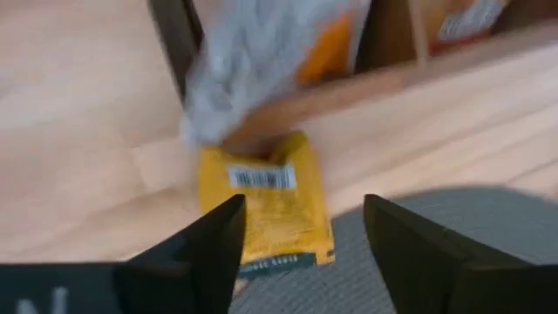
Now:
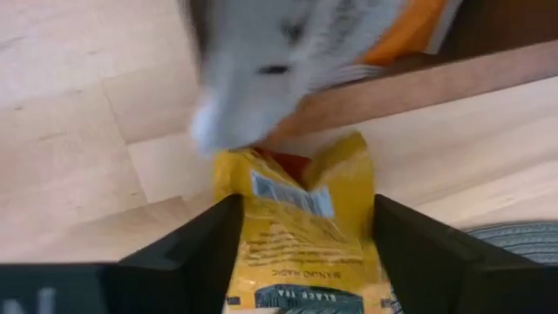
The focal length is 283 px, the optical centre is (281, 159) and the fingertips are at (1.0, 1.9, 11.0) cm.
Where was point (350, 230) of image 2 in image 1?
[307, 200]
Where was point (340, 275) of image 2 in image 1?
[299, 240]
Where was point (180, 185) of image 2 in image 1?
[173, 177]
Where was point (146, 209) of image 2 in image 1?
[148, 196]
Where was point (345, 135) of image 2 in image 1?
[292, 133]
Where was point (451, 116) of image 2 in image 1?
[372, 114]
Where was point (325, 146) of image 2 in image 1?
[277, 142]
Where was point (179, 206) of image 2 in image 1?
[173, 193]
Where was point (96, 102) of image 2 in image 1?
[98, 120]
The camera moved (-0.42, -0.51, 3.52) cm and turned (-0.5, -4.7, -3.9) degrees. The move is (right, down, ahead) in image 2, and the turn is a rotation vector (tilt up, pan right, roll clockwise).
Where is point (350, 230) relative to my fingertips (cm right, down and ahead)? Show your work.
Match in image 1: (307, 200)
Lens distortion: small
Without the rotation = (307, 200) rotated by (0.5, 4.7, 3.9) degrees = (328, 200)
Disparity in y = 200 - 230 = -30 px
Pixels from centre = 200 - 159 = 41 px
Depth = (focal length · move down - pixels from centre · move ahead) / disparity = (283 · (-0.51) - 41 · 3.52) / (-30) = (-144.33 - 144.32) / (-30) = -288.65 / (-30) = 9.6 cm
Right of the camera = (x - centre x) · depth / focal length = (350 - 281) · 9.6 / 283 = 2.3 cm
Down from the camera = (y - centre y) · depth / focal length = (230 - 159) · 9.6 / 283 = 2.4 cm
From the fingertips = (right, down, depth) - fingertips = (2.3, 2.4, 9.6) - (1.0, 1.9, 11.0) = (1.3, 0.5, -1.4) cm
Would the fingertips close on that exact spot? yes
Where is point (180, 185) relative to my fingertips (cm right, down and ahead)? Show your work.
Match in image 1: (173, 177)
Lens distortion: small
Without the rotation = (173, 177) rotated by (0.5, 4.7, 3.9) degrees = (198, 168)
Disparity in x = 198 - 180 = 18 px
Pixels from centre = 198 - 281 = -83 px
Depth = (focal length · move right - pixels from centre · move ahead) / disparity = (283 · (-0.42) - (-83) · 3.52) / 18 = (-118.86 - (-292.16)) / 18 = 173.3 / 18 = 9.6 cm
Right of the camera = (x - centre x) · depth / focal length = (180 - 281) · 9.6 / 283 = -3.4 cm
Down from the camera = (y - centre y) · depth / focal length = (185 - 159) · 9.6 / 283 = 0.9 cm
From the fingertips = (right, down, depth) - fingertips = (-3.4, 0.9, 9.6) - (1.0, 1.9, 11.0) = (-4.4, -1.0, -1.4) cm
Would the fingertips close on that exact spot? maybe
